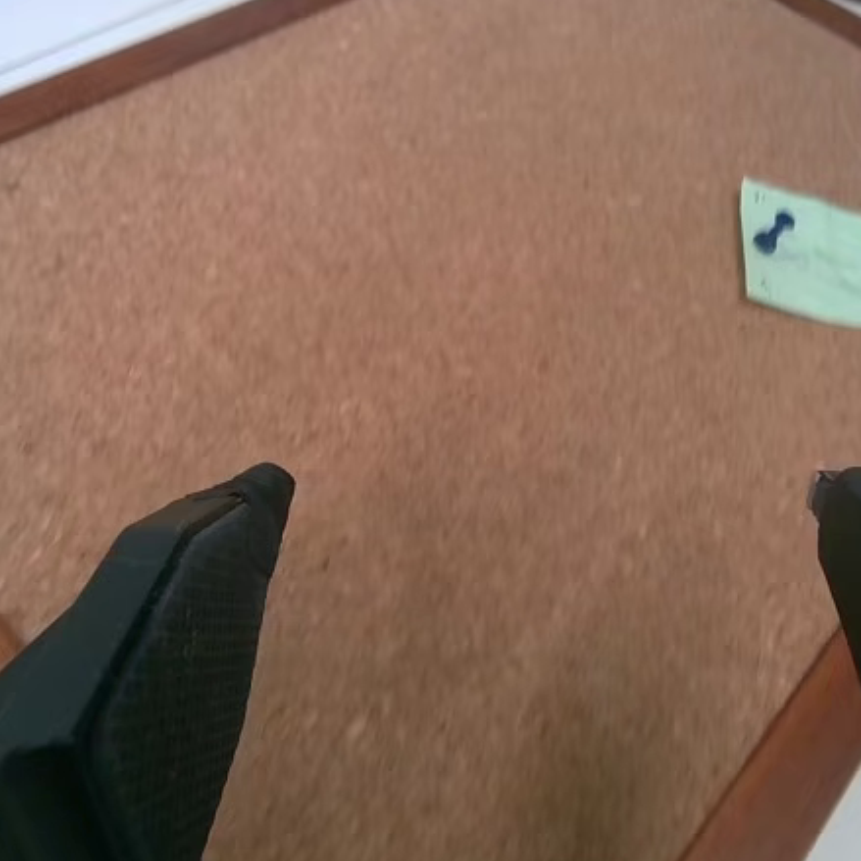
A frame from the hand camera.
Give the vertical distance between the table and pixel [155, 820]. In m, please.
0.080 m
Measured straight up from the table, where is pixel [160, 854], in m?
0.077 m
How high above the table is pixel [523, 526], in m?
0.000 m
